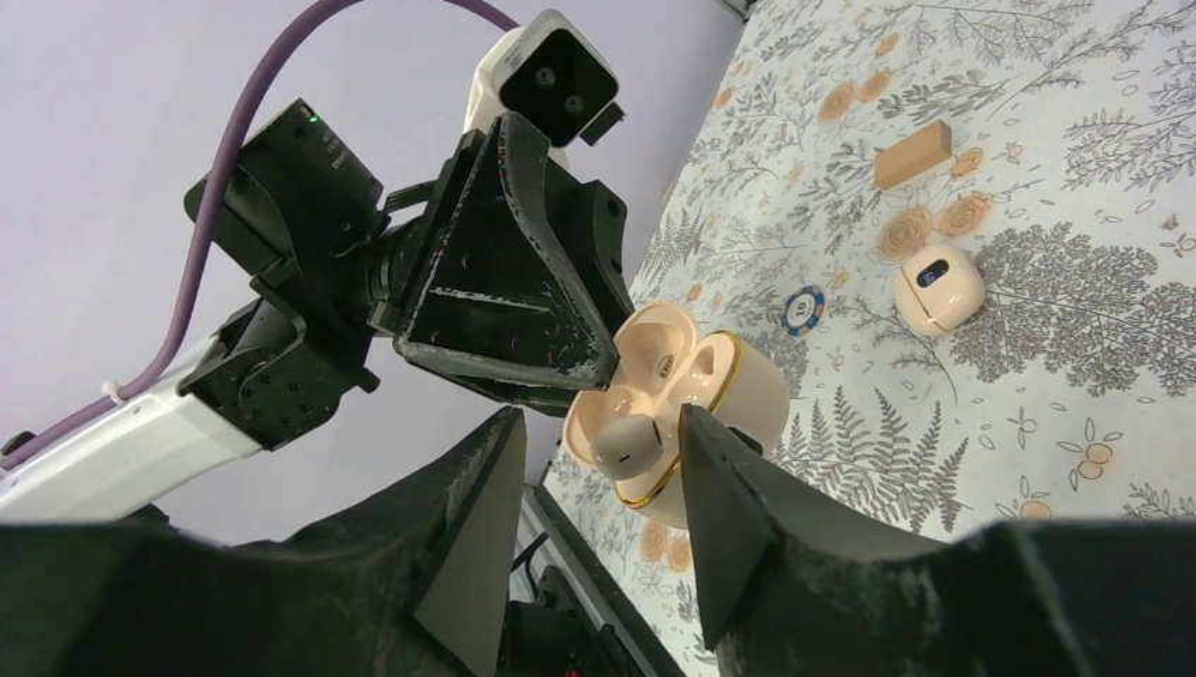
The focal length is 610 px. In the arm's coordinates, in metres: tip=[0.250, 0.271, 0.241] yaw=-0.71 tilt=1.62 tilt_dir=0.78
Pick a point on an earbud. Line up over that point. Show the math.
Earbud: at (625, 447)
Spot straight below the gripper: (639, 435)
Error right in the picture ≈ -0.006 m
Error up in the picture ≈ -0.001 m
Picture right, in the arm's axes = (cos(yaw), sin(yaw)) = (cos(-0.71), sin(-0.71)) = (0.758, -0.652)
Picture up, in the arm's axes = (-sin(yaw), cos(yaw)) = (0.652, 0.758)
Move = error right × picture right + error up × picture up = -0.006 × (0.758, -0.652) + (-0.001) × (0.652, 0.758) = (-0.005, 0.003) m
Goal = tip + move = (0.250, 0.271) + (-0.005, 0.003) = (0.245, 0.274) m
Distance to move = √((-0.005)² + 0.003²) = 0.006 m
Lined up already (within 0.02 m)? 0.006 < 0.02, so yes
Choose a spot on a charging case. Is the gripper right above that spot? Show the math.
Charging case: at (935, 281)
Spot straight below the gripper: (639, 435)
Error right in the picture ≈ 0.019 m
Error up in the picture ≈ 0.172 m
Picture right, in the arm's axes = (cos(yaw), sin(yaw)) = (cos(-0.71), sin(-0.71)) = (0.758, -0.652)
Picture up, in the arm's axes = (-sin(yaw), cos(yaw)) = (0.652, 0.758)
Move = error right × picture right + error up × picture up = 0.019 × (0.758, -0.652) + 0.172 × (0.652, 0.758) = (0.127, 0.118) m
Goal = tip + move = (0.250, 0.271) + (0.127, 0.118) = (0.377, 0.389) m
Distance to move = √(0.127² + 0.118²) = 0.173 m
Lined up (within 0.02 m)? 0.173 ≥ 0.02, so no
